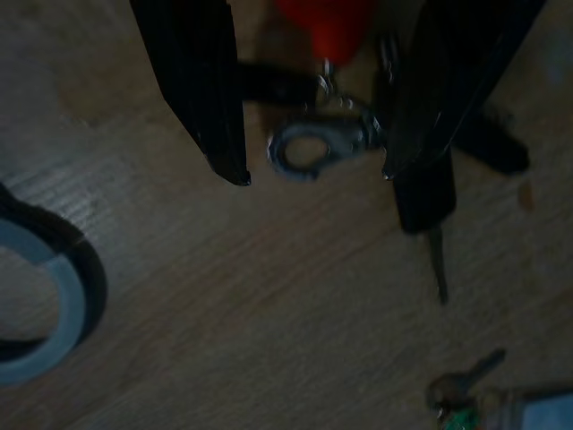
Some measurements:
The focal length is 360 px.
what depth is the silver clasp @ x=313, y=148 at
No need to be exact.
~0.14 m
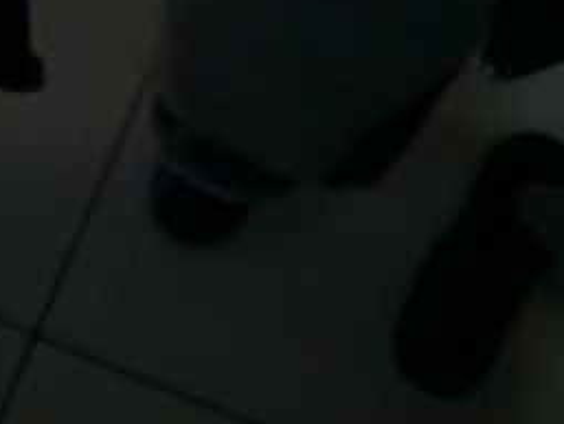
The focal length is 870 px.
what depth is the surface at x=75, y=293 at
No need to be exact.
~0.51 m
